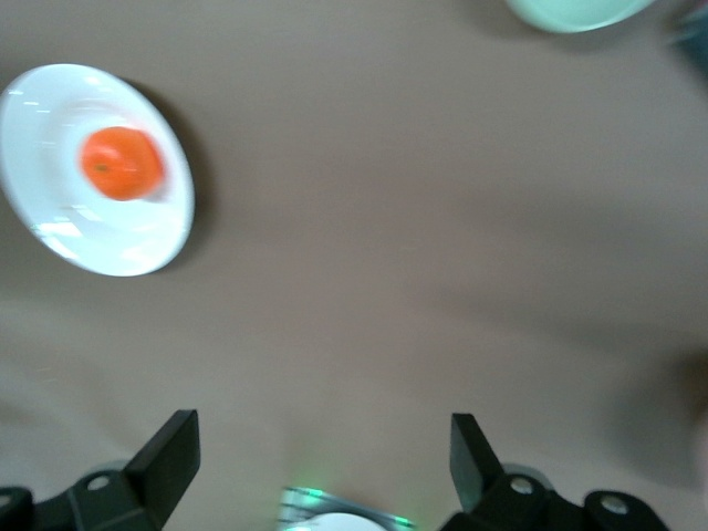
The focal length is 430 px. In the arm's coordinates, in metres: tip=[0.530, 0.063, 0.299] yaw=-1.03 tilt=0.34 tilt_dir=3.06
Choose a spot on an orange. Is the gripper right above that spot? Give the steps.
Orange: at (122, 163)
Going straight down, the gripper lands at: (402, 213)
Offset right in the picture ≈ -0.268 m
Offset up in the picture ≈ 0.056 m
Picture right, in the arm's axes = (cos(yaw), sin(yaw)) = (cos(-1.03), sin(-1.03)) = (0.515, -0.857)
Picture up, in the arm's axes = (-sin(yaw), cos(yaw)) = (0.857, 0.515)
Move = offset right · picture right + offset up · picture up = -0.268 · (0.515, -0.857) + 0.056 · (0.857, 0.515) = (-0.090, 0.259) m
Goal = tip + move = (0.530, 0.063) + (-0.090, 0.259) = (0.440, 0.322) m
Length of the move = √((-0.090)² + 0.259²) = 0.274 m
Lined up (within 0.02 m)? 0.274 ≥ 0.02, so no
